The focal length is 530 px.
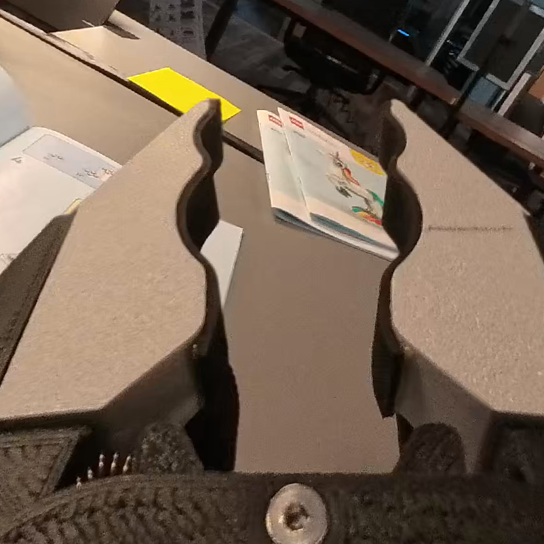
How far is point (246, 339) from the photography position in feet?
0.795

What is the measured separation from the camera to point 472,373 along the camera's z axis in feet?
0.231

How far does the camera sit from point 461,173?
100 mm

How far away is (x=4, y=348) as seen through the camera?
7.7 centimetres

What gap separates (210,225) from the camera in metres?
0.110

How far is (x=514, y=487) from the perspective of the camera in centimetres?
5.8

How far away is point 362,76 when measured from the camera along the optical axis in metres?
2.696

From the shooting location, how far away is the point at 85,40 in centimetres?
41.8
